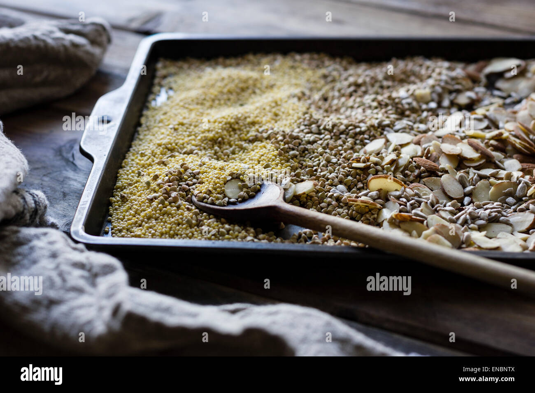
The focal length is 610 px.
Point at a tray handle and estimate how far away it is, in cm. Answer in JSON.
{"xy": [103, 125], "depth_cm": 36.4}
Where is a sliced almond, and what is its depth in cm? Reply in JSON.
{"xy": [384, 183], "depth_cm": 34.1}
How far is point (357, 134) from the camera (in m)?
0.380
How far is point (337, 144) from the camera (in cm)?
37.0
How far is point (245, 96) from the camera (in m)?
0.425
